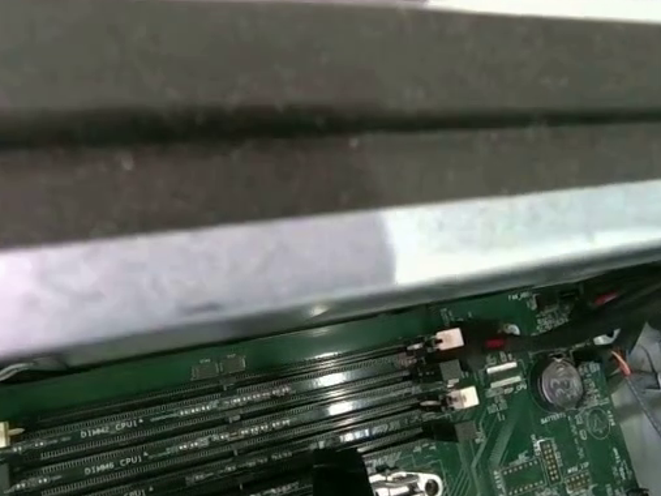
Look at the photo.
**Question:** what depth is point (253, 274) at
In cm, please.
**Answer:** 2.8 centimetres.

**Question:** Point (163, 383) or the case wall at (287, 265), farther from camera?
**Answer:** Point (163, 383).

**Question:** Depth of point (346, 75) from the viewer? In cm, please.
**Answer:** 3.1 centimetres.

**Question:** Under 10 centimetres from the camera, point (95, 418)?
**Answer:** No.

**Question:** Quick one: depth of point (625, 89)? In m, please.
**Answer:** 0.041 metres.

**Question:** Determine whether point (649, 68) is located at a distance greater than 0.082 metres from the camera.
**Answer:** No.

